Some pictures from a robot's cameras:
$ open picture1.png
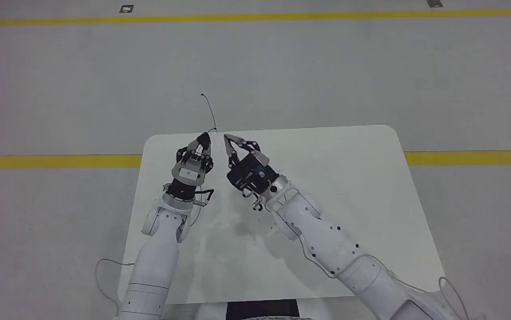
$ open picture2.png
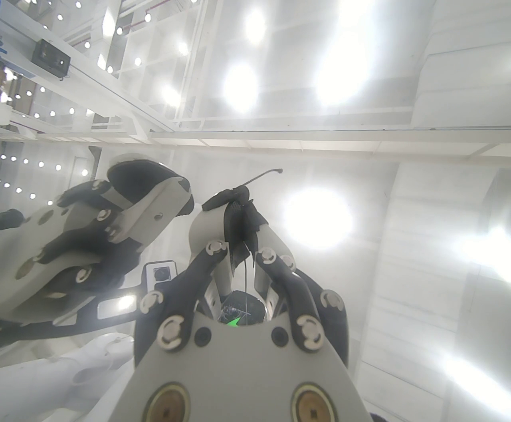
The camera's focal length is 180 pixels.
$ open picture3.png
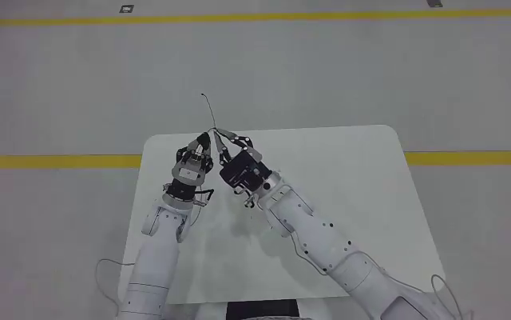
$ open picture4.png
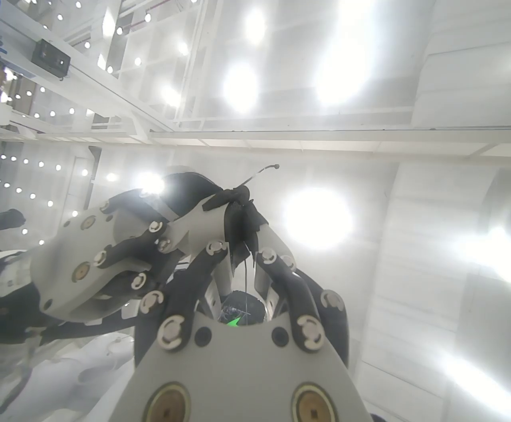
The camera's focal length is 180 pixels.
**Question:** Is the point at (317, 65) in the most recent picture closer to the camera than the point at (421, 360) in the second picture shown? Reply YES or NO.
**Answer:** NO

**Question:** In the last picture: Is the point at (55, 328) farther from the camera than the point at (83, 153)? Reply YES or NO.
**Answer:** NO

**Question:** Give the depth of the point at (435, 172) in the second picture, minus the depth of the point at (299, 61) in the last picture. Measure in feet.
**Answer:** -2.0

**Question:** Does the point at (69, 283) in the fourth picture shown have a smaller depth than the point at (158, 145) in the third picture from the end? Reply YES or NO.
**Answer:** YES

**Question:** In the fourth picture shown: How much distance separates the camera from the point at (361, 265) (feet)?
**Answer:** 9.8

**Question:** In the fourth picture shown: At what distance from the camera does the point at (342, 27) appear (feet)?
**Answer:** 10.1

